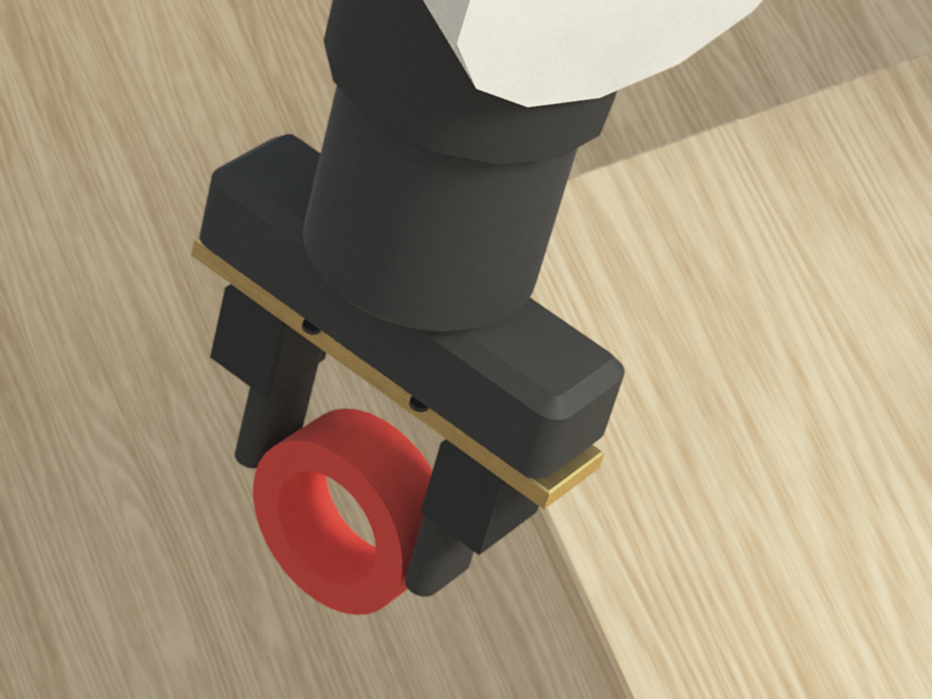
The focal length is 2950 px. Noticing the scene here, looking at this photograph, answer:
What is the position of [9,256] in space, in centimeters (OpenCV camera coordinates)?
(-31.4, -6.4, 202.8)

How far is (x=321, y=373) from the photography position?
1.982m

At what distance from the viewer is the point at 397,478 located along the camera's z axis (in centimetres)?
72.4

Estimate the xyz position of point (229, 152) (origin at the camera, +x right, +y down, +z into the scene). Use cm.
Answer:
(-16.6, -13.8, 206.6)

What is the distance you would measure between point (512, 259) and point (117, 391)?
1.340 meters

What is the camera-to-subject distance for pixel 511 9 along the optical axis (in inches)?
22.80

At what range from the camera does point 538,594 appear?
1903 mm

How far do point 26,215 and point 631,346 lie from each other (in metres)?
1.034

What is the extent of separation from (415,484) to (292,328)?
0.167 ft

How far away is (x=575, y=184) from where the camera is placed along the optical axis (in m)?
1.114

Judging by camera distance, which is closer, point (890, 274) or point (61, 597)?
point (890, 274)

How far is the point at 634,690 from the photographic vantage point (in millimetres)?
1017

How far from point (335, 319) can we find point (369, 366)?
1.5 cm

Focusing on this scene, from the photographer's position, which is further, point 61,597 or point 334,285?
point 61,597

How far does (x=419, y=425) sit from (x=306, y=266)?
127.3 cm

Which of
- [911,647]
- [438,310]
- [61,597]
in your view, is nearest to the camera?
[438,310]

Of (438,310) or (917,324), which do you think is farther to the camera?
(917,324)

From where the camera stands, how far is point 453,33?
0.580 meters

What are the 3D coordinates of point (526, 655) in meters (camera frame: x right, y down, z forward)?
(0.038, 0.196, 1.883)

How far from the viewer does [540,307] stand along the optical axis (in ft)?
2.251

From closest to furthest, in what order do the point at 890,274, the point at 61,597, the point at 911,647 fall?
the point at 911,647 → the point at 890,274 → the point at 61,597

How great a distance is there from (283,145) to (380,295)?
0.216 feet

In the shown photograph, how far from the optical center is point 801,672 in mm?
1019
